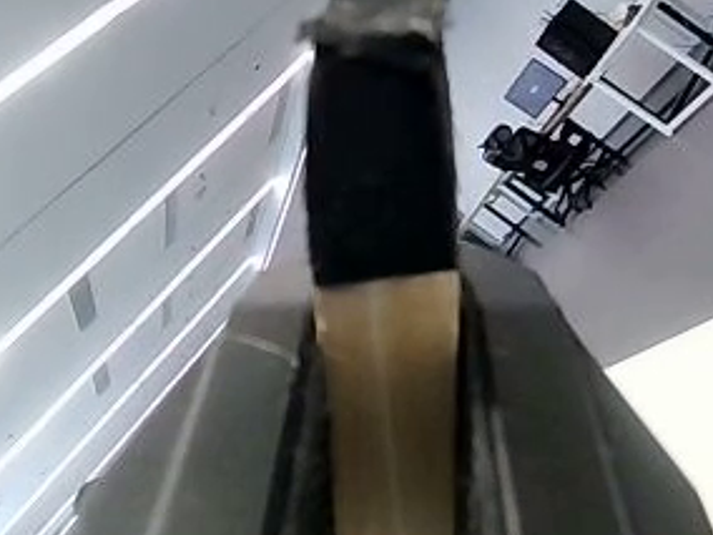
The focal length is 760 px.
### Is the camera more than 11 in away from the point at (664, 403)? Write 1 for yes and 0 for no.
1

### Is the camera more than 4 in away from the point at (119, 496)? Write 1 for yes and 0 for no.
0

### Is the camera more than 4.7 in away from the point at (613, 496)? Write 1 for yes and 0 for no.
0

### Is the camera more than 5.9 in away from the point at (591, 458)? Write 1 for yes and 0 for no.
0

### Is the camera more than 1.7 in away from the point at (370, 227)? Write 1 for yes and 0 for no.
1

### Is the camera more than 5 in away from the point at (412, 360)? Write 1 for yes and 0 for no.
0

